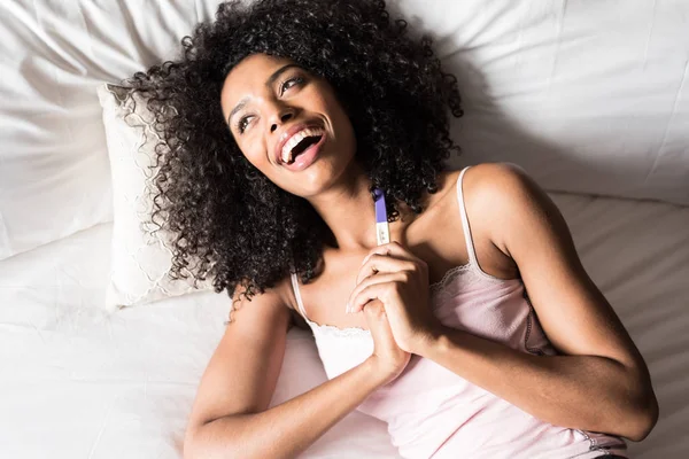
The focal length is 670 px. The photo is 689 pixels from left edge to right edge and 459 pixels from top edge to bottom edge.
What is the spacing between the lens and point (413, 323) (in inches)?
40.0

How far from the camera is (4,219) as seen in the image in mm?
1373

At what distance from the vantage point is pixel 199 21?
1332 millimetres

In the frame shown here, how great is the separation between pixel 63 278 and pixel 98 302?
10 cm

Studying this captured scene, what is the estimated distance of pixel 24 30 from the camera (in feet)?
4.19

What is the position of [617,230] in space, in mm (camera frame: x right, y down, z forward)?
(607, 1, 1501)

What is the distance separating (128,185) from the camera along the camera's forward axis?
4.37ft

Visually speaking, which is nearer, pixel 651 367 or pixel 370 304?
pixel 370 304

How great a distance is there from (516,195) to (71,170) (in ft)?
2.95

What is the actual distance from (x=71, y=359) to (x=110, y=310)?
0.44 ft

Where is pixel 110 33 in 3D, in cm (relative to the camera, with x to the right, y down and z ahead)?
(-45, -38, 131)

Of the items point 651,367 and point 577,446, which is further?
point 651,367

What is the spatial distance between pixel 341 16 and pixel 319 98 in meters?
0.22

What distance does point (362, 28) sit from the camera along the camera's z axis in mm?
1244

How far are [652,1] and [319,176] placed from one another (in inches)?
29.6

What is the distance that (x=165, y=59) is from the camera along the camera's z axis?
4.43ft

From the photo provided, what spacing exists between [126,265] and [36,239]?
0.23 m

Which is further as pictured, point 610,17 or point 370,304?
point 610,17

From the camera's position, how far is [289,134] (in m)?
1.06

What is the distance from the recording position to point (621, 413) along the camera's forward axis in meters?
1.00

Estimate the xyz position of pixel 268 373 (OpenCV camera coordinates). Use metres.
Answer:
(-0.14, 0.26, 1.23)
